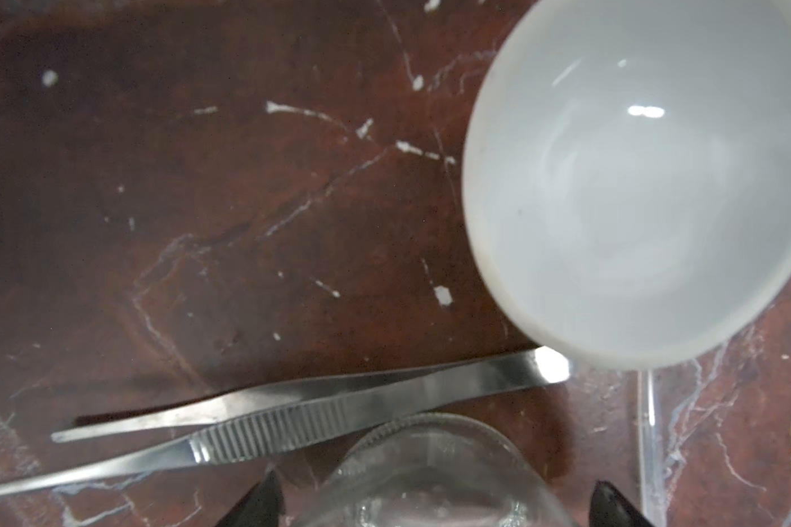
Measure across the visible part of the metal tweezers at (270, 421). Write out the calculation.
Physical size ≈ 1.9 cm
Opposite edges: (263, 385), (277, 453)
Apparent size = √((277 − 263)² + (453 − 385)²) = 69 px
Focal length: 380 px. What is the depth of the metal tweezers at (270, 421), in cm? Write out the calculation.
Depth = focal length × physical size ÷ apparent size = 380 × 1.9 ÷ 69 = 10.5 cm
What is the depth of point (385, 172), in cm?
8.7
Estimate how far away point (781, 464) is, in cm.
10.6
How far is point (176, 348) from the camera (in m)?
0.10
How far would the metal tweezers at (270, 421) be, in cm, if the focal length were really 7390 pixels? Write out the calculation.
Depth = focal length × physical size ÷ apparent size = 7390 × 1.9 ÷ 69 = 203.5 cm
